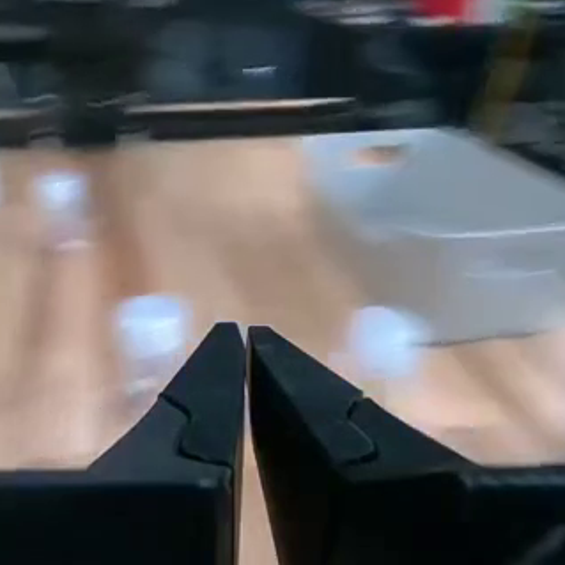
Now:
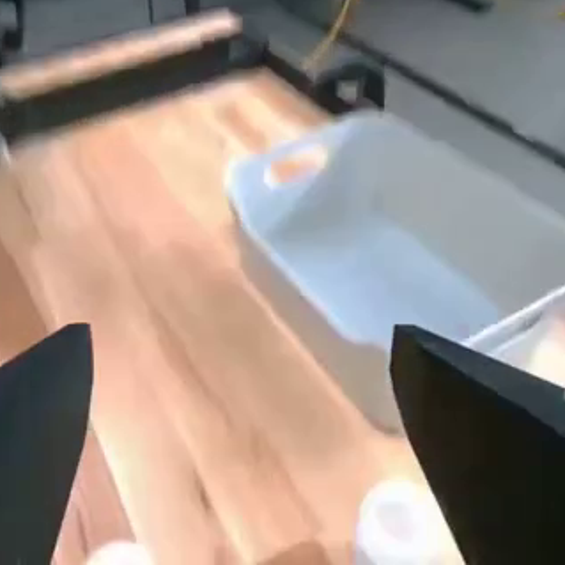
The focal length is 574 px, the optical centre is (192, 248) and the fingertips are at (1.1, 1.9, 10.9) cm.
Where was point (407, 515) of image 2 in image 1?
[389, 320]
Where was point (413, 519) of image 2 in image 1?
[391, 323]
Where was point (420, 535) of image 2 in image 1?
[392, 330]
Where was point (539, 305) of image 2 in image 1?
[528, 231]
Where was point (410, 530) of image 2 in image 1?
[389, 326]
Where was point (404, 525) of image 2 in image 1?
[382, 322]
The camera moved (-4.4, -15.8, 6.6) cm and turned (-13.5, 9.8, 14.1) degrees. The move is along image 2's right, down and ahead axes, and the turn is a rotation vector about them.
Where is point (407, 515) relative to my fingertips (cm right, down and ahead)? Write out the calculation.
Match in image 1: (389, 320)
Lens distortion: small
Corrected for the turn = (389, 320) rotated by (13.5, -9.8, -14.1) degrees = (281, 148)
Shift in y = 148 - 515 = -367 px
Pixels from centre = 148 - 248 = -100 px
Depth = (focal length · move down - pixels from centre · move ahead) / shift = (574 · (-15.8) - (-100) · 6.6) / (-367) = (-9069.2 - (-660)) / (-367) = -8409.2 / (-367) = 22.9 cm
Right of the camera ≈ 8.7 cm
Down from the camera ≈ 10.8 cm
Offset = (right, down, depth) - fingertips = (8.7, 10.8, 22.9) - (1.1, 1.9, 10.9) = (7.6, 8.9, 12.0) cm
Between the fingers? no
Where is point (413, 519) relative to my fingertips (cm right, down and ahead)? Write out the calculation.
Match in image 1: (391, 323)
Lens distortion: small
Corrected for the turn = (391, 323) rotated by (13.5, -9.8, -14.1) degrees = (283, 151)
Shift in y = 151 - 519 = -368 px
Pixels from centre = 151 - 248 = -97 px
Depth = (focal length · move down - pixels from centre · move ahead) / shift = (574 · (-15.8) - (-97) · 6.6) / (-368) = (-9069.2 - (-640.2)) / (-368) = -8429 / (-368) = 22.9 cm
Right of the camera = (x - centre x) · depth / focal length = (413 - 192) · 22.9 / 574 = 8.8 cm
Down from the camera = (y - centre y) · depth / focal length = (519 - 248) · 22.9 / 574 = 10.8 cm
Offset = (right, down, depth) - fingertips = (8.8, 10.8, 22.9) - (1.1, 1.9, 10.9) = (7.7, 8.9, 12.0) cm
Between the fingers? no
